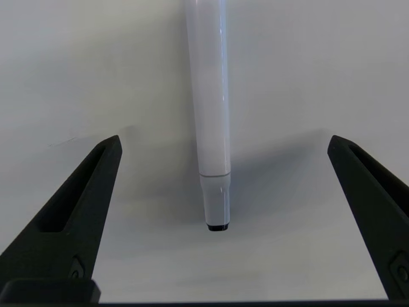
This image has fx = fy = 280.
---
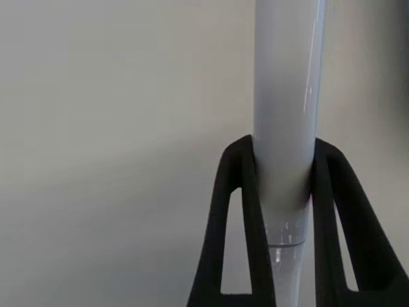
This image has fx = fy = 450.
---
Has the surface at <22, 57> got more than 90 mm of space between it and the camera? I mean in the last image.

Yes.

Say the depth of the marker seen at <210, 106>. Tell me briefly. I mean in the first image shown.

It's roughly 129 mm from the lens.

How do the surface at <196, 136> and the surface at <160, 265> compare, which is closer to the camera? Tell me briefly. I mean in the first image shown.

The nearer one is the surface at <196, 136>.

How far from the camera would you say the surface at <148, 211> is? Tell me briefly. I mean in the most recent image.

I'd say 194 mm.

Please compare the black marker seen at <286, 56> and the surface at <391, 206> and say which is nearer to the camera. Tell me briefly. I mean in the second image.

It's the black marker seen at <286, 56>.

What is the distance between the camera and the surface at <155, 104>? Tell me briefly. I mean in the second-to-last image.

139 mm.

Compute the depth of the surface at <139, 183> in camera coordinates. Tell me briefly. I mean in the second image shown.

That's 194 mm.

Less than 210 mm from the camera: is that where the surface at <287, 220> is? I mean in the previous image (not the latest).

Yes.

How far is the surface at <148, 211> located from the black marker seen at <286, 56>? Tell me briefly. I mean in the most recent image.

I get 116 mm.

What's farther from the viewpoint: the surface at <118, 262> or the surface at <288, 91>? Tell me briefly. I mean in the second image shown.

the surface at <118, 262>

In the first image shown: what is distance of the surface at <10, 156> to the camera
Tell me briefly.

About 152 mm.

